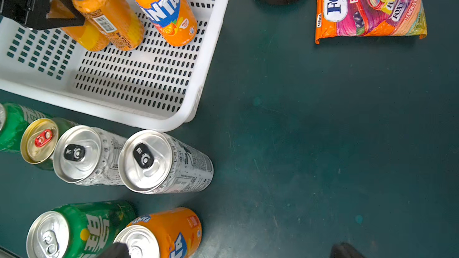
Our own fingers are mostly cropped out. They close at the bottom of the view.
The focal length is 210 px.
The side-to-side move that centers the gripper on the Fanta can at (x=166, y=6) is 86 mm to the left.
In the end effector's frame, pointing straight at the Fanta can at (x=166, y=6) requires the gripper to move up.
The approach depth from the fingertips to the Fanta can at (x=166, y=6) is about 281 mm.
